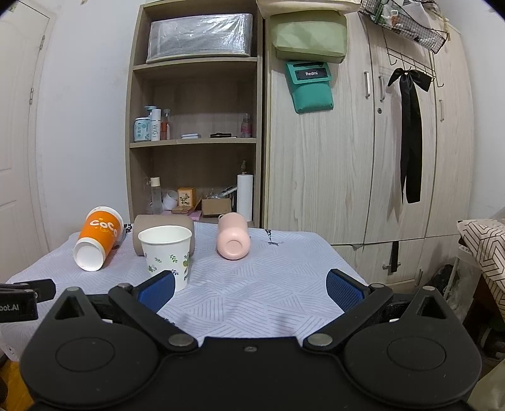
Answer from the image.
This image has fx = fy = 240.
If the robot pushed the pink cup at (234,242) sideways toward the orange cup at (102,229), would it push to the left or right, as seen by the camera? left
If a pointer moved straight across the picture from left to right, would it pass the orange cup at (102,229) before the pink cup at (234,242)? yes
